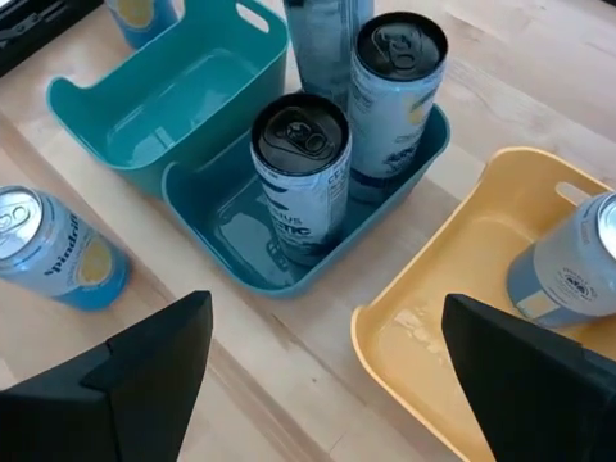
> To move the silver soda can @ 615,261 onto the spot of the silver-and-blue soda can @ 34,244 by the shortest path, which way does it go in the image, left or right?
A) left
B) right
A
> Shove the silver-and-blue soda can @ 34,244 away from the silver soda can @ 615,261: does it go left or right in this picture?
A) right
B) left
B
